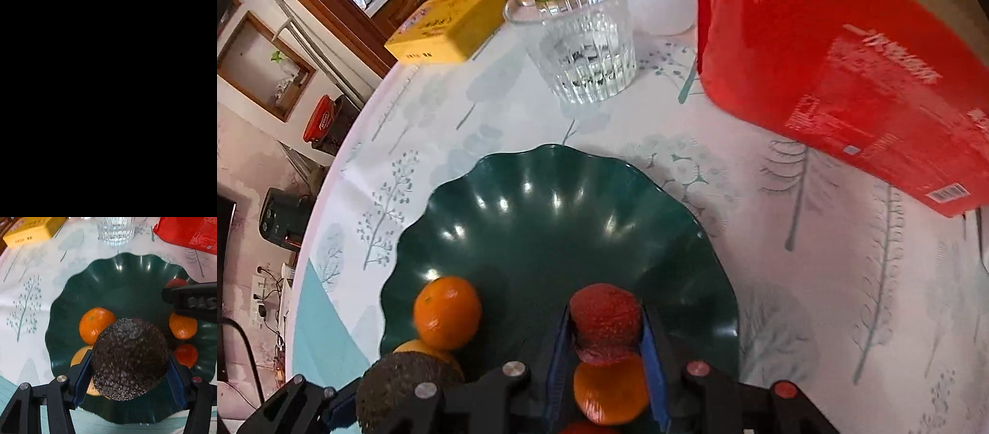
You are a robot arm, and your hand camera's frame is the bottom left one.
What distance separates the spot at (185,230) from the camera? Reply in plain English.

The camera is separated from the spot at (185,230) by 17.9 cm.

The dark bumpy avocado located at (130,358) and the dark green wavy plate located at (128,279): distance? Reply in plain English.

The actual distance between the dark bumpy avocado located at (130,358) and the dark green wavy plate located at (128,279) is close to 15.1 cm.

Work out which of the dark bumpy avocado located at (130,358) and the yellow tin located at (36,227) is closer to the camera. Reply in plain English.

The dark bumpy avocado located at (130,358) and the yellow tin located at (36,227) differ in depth, and the closer of them is the dark bumpy avocado.

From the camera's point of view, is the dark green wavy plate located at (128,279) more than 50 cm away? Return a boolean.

False

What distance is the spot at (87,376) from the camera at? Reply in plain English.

The spot at (87,376) has a depth from the camera of 9.2 cm.

